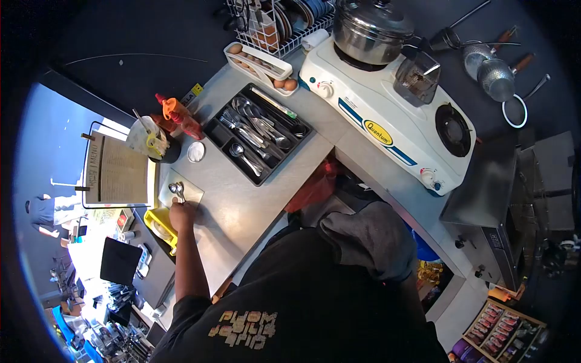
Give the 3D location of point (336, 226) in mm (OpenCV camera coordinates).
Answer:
(61, 67, 338)

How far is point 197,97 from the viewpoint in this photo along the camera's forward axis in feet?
1.985

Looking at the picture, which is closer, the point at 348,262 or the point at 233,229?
the point at 348,262

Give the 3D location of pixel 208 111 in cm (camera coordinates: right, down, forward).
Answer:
(-36.5, -30.3, 60.8)

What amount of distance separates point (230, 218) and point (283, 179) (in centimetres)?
22.4

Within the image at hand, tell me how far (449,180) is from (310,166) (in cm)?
50.4

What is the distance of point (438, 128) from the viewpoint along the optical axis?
0.503 m

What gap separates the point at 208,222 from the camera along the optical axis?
0.593 metres

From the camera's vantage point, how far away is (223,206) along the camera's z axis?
595 millimetres

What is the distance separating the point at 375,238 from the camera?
0.279m

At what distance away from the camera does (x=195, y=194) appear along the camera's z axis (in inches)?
23.21

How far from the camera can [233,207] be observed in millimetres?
595

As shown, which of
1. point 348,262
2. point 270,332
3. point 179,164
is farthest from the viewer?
point 179,164

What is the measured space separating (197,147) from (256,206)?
0.315m

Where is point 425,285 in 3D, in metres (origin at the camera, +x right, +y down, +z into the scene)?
(1.053, 0.821, 1.194)

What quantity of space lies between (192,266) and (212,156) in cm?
37.6

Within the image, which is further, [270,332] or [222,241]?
[222,241]

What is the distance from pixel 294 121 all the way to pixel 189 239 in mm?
481

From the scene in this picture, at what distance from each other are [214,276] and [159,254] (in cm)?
22.0

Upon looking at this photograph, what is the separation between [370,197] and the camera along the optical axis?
143.7cm

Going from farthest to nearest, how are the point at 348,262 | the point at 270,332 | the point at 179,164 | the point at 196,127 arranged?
1. the point at 179,164
2. the point at 196,127
3. the point at 348,262
4. the point at 270,332

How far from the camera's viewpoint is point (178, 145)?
22.87 inches
